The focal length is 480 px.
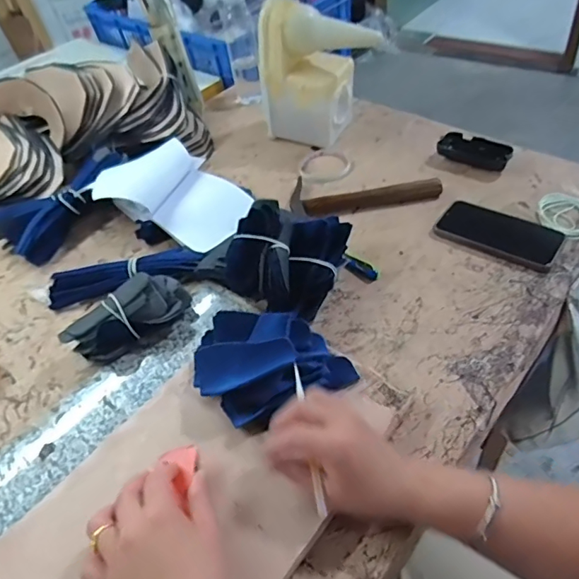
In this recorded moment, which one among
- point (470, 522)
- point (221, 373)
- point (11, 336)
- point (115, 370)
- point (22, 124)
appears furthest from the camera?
point (22, 124)

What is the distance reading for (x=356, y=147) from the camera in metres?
0.814

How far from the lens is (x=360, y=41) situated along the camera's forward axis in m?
0.738

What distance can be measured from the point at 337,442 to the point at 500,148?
575mm

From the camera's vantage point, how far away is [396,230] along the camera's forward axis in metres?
0.653

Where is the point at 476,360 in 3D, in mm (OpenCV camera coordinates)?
(201, 76, 508)

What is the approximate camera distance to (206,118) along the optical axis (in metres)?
0.922

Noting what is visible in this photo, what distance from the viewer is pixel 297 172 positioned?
78.5cm

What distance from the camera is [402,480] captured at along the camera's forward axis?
0.382 m

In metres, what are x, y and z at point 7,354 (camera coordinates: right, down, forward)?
(-0.338, 0.079, 0.601)

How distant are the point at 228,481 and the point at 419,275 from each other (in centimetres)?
33.6

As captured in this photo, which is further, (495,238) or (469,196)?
(469,196)

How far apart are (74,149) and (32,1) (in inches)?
59.25

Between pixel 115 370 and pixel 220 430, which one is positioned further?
pixel 115 370

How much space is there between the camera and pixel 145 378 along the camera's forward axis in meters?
0.529

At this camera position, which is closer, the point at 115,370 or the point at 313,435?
the point at 313,435

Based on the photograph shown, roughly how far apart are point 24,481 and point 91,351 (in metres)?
0.142

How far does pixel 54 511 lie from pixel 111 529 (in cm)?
10.9

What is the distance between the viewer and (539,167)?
708 millimetres

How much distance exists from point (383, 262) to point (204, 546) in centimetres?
39.7

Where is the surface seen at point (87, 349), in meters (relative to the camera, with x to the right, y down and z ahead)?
(-0.222, 0.067, 0.547)

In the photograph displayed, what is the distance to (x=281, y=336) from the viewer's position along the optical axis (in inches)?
18.76

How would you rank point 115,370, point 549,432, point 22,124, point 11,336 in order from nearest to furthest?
point 115,370
point 11,336
point 549,432
point 22,124
